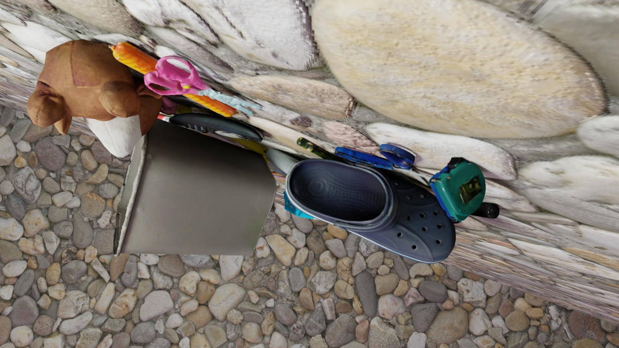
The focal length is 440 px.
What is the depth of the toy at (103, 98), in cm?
55.8
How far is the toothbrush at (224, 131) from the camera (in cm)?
73.5
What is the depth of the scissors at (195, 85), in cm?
49.2
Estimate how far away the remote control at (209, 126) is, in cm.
64.8
